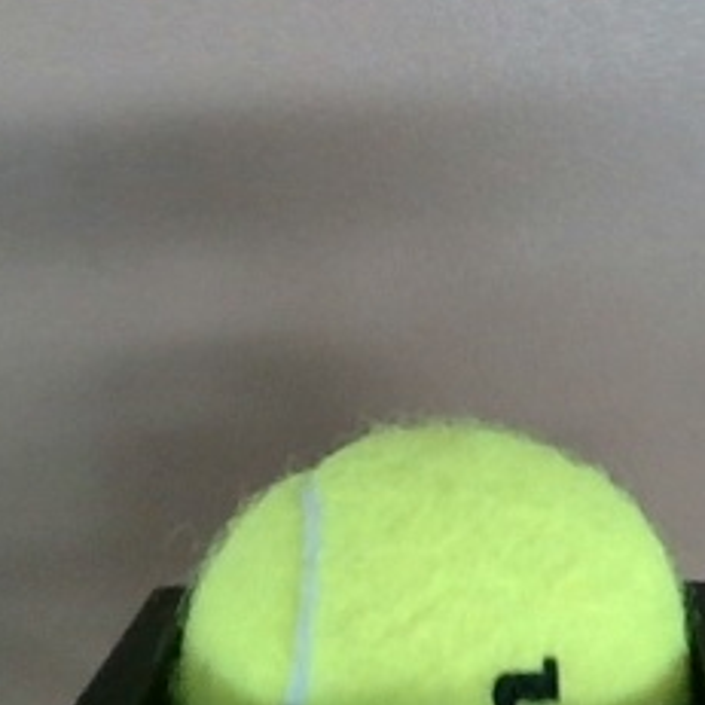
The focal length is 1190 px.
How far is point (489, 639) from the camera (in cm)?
11.8
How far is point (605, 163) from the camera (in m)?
0.265
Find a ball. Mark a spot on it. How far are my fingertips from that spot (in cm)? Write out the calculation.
Where the fingertips would meet: pixel (445, 633), depth ~ 16.4 cm
Ball: pixel (431, 688), depth ~ 11.5 cm
Ahead = object depth - fingertip depth = 11.5 - 16.4 = -4.9 cm
Right of the fingertips ~ 0.2 cm
Down from the fingertips ~ -1.3 cm
Distance = sqrt(ahead**2 + right**2 + down**2) = sqrt((-4.9)**2 + 0.2**2 + (-1.3)**2) = 5.1 cm
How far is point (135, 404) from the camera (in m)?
0.269
